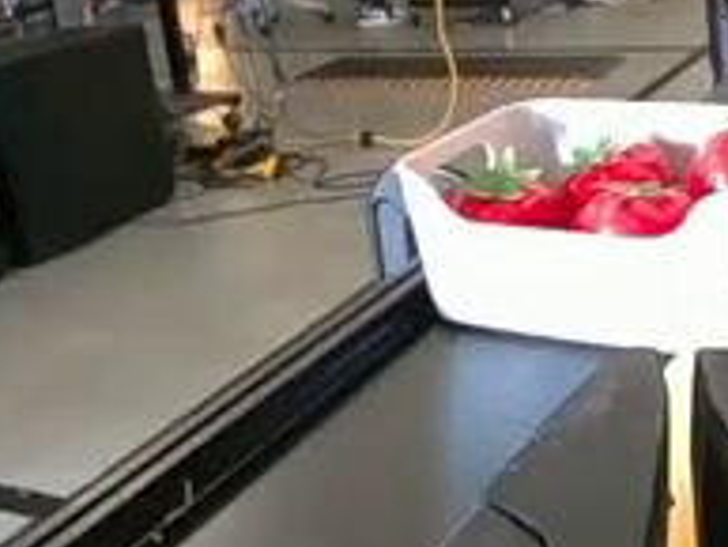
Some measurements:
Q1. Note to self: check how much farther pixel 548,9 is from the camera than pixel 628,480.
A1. Roughly 16.8 feet

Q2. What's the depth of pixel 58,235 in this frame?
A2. Roughly 12.2 feet

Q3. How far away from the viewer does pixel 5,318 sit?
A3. Roughly 10.8 feet

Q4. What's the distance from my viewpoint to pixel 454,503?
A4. Roughly 1.5 feet

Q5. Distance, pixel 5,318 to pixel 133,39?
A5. Roughly 3.5 feet

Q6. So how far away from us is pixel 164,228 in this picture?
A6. Roughly 12.5 feet

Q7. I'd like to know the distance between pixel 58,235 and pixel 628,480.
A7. Roughly 12.4 feet

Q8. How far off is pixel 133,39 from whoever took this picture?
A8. Roughly 12.8 feet

